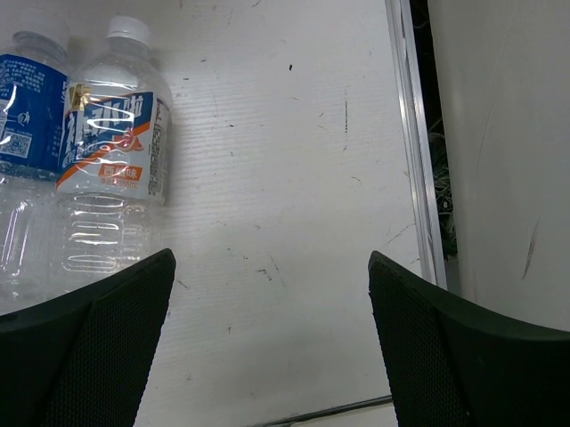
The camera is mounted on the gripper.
viewer distance to pixel 470,414 (m) = 0.070
Distance (pixel 313,405, pixel 158,111) (m) = 0.268
viewer distance to pixel 265,294 (m) = 0.298
Distance (pixel 470,414, pixel 265,294) (m) = 0.236
distance from camera to pixel 313,405 (m) = 0.302
distance camera to pixel 497,398 (m) = 0.061
